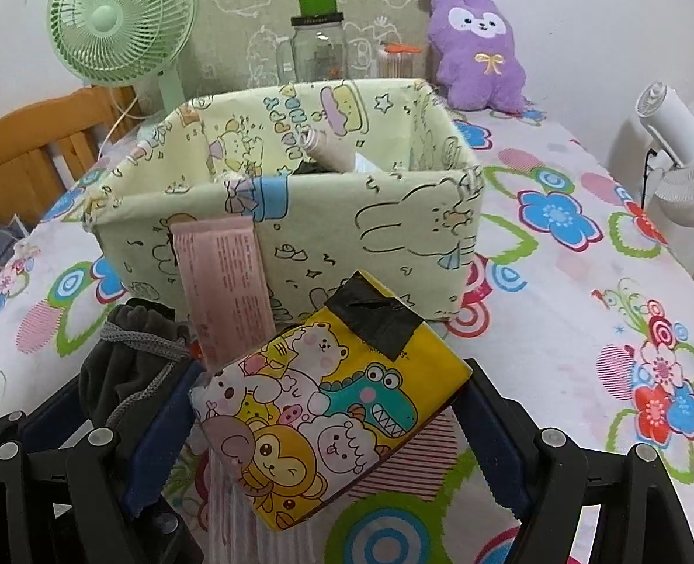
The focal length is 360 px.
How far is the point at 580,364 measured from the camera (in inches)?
6.93

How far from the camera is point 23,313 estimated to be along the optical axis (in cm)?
23.1

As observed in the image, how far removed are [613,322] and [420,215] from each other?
165 millimetres

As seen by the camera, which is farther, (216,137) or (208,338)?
(216,137)

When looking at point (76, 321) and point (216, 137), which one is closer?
point (76, 321)

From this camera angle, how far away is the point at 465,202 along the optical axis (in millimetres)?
143

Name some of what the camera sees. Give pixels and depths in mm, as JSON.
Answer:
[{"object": "yellow cartoon-print pack", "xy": [330, 410], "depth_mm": 97}, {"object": "pink flat pack", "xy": [225, 288], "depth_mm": 157}, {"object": "pale green cartoon fabric box", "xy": [388, 229], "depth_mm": 153}, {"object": "grey pouch", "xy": [125, 364], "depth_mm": 121}]

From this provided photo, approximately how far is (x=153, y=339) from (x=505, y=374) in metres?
0.174

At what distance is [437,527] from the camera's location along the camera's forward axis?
12.9 cm

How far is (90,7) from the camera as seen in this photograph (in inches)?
9.70

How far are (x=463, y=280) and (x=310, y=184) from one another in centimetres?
9.2

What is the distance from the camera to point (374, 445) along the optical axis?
92 millimetres

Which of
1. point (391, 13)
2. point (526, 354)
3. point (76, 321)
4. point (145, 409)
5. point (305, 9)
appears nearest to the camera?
point (145, 409)

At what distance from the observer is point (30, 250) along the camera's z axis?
299mm

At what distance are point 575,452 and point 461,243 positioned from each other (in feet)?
0.365

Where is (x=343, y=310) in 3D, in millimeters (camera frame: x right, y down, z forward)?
(-1, 9, 113)

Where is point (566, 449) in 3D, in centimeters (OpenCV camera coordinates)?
(5.2, 4.0, 6.7)

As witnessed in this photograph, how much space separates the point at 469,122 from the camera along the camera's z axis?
0.416m
